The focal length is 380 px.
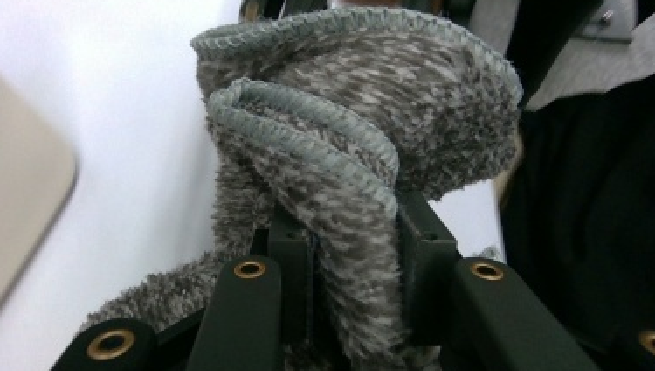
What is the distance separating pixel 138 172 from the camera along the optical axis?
255 millimetres

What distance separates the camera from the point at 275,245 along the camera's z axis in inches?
3.09

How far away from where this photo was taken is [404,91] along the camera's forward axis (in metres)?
0.09

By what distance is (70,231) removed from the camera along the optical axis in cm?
23.7

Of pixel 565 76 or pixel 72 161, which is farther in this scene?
pixel 565 76

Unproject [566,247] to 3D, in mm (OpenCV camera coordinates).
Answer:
(189, 49, 307)

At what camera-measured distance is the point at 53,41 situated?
29.0 centimetres

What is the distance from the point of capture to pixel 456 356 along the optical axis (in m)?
0.07

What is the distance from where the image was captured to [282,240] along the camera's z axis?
7.8cm

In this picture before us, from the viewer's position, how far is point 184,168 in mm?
259

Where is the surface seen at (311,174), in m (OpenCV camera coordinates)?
(-0.003, -0.002, 0.080)

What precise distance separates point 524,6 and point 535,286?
0.30 meters

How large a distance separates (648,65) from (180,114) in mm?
1424

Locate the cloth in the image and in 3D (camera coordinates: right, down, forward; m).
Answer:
[360,105], at (0.007, -0.018, 0.086)

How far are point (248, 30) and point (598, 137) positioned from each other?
38.0cm

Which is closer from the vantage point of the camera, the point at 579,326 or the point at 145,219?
the point at 145,219

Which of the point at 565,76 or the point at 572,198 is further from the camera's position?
the point at 565,76

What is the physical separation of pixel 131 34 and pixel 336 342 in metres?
0.31
